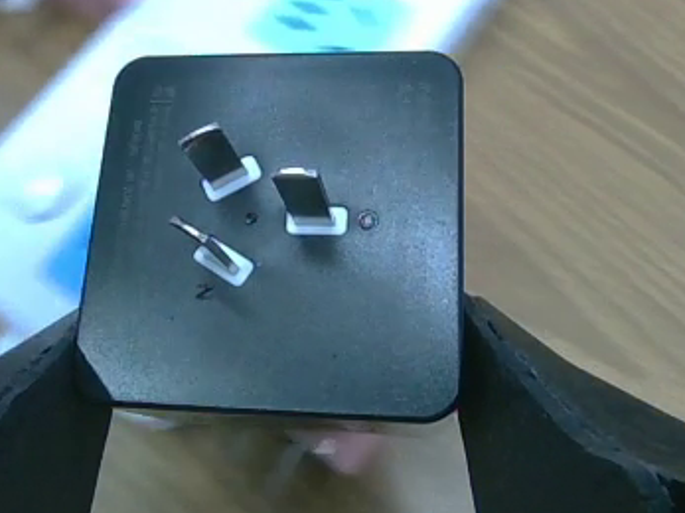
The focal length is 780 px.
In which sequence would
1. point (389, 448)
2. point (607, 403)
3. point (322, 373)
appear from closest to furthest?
point (607, 403), point (322, 373), point (389, 448)

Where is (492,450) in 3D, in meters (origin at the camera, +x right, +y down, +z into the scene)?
(0.022, 0.029, 0.118)

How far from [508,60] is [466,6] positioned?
3.4 cm

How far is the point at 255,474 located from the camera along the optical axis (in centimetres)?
20.5

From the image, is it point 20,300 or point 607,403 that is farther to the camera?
point 20,300

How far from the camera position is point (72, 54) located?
236mm

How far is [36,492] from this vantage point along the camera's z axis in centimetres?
10.7

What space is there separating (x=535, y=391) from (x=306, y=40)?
0.14 meters

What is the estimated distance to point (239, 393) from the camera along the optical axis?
0.12 meters

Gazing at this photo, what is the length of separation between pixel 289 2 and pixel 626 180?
11.4 cm

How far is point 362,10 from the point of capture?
215 mm

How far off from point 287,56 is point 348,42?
3.30 inches

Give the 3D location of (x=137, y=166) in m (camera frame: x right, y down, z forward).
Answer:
(-0.035, -0.015, 0.130)

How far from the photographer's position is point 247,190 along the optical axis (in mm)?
127

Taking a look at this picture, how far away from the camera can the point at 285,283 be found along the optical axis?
122 millimetres

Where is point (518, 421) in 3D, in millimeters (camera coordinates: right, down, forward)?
(23, 21, 103)

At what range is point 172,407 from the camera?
0.12 metres

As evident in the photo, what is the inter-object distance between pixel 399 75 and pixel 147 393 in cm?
6.5

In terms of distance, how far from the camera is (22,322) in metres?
0.18

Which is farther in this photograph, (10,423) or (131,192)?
(131,192)

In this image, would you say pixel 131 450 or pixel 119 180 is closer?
pixel 119 180

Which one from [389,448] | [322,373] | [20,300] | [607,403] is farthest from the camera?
[389,448]
